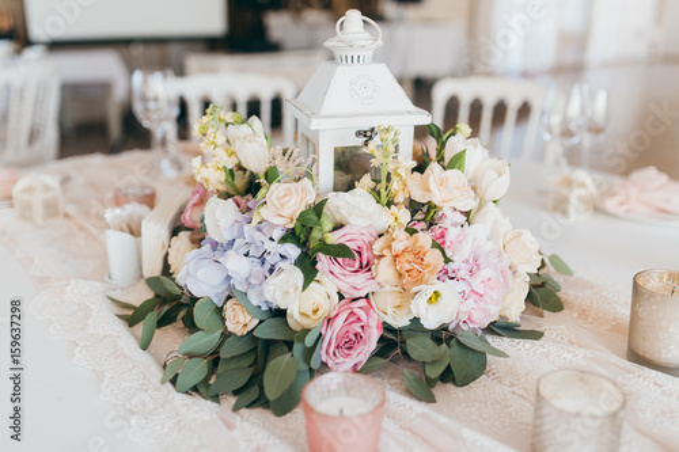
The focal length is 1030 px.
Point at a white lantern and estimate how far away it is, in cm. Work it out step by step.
Location: (351, 103)
Edges: (332, 190), (368, 18)
Size in the image = √((368 - 332)² + (190 - 18)²) = 176 px
True size ≈ 20.8 cm
Distance from the camera = focal length × true size / size in the image = 1030 × 20.8 / 176 = 121.7 cm
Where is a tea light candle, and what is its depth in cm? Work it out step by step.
Location: (577, 413)
Edges: (535, 414), (622, 410)
Size in the image = √((622 - 535)² + (414 - 410)²) = 87 px
True size ≈ 8.2 cm
Distance from the camera = focal length × true size / size in the image = 1030 × 8.2 / 87 = 97.1 cm
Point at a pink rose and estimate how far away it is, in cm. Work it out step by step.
Location: (349, 335)
Edges: (336, 371), (364, 299)
Size in the image = √((364 - 336)² + (371 - 299)²) = 77 px
True size ≈ 8.4 cm
Distance from the camera = focal length × true size / size in the image = 1030 × 8.4 / 77 = 112.4 cm
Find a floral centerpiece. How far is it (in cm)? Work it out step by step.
Location: (341, 269)
Edges: (117, 302), (557, 257)
Size in the image = √((557 - 117)² + (302 - 257)²) = 442 px
True size ≈ 49.1 cm
Distance from the camera = focal length × true size / size in the image = 1030 × 49.1 / 442 = 114.4 cm
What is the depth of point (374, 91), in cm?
121.8
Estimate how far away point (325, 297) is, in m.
1.12
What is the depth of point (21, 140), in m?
2.87
